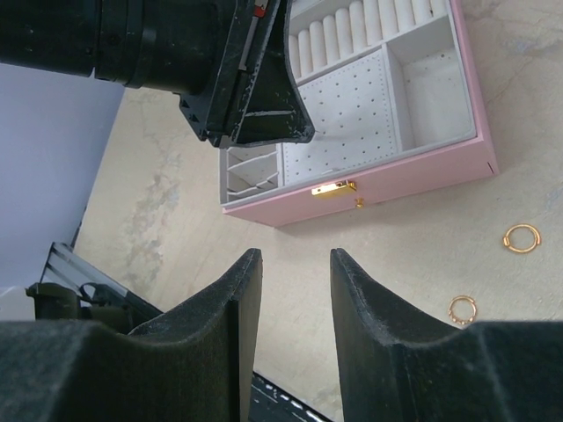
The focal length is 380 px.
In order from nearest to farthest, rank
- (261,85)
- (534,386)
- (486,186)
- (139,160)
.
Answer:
(534,386)
(261,85)
(486,186)
(139,160)

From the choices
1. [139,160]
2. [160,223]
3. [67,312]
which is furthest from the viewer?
[139,160]

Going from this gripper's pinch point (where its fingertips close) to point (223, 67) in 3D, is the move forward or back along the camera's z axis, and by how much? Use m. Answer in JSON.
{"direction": "forward", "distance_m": 0.059}

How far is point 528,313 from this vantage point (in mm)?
265

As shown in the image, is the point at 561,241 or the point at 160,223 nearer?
the point at 561,241

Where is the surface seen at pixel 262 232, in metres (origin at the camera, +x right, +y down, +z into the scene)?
(-0.021, 0.024, 0.431)

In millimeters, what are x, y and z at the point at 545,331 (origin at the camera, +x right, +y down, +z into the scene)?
(23, 11, 32)

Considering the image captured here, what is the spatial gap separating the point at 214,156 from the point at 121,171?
8.66 inches

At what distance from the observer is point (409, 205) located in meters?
0.34

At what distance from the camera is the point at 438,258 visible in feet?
1.02

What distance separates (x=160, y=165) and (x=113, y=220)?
0.13 m

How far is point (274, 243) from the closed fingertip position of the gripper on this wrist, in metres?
0.27

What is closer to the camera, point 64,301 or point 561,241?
point 561,241

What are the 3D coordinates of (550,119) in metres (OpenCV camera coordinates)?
(0.206, -0.071, 0.283)

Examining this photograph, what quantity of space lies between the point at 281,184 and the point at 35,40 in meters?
0.20

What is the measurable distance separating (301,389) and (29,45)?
1.096 ft

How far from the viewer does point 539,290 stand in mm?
264

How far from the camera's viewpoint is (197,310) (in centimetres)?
8.6

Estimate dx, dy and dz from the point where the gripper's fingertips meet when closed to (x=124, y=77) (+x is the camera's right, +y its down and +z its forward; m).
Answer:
(-0.086, -0.086, 0.052)

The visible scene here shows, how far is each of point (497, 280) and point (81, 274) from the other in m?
0.61

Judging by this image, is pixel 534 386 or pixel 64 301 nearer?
pixel 534 386

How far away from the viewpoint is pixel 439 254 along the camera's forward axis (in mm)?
311

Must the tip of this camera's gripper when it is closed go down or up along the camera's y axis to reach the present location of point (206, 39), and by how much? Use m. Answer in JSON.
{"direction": "up", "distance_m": 0.109}

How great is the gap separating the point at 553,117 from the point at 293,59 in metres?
0.23

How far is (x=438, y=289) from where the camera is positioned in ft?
1.00

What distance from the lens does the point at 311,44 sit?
353mm

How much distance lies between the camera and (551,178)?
0.27 m
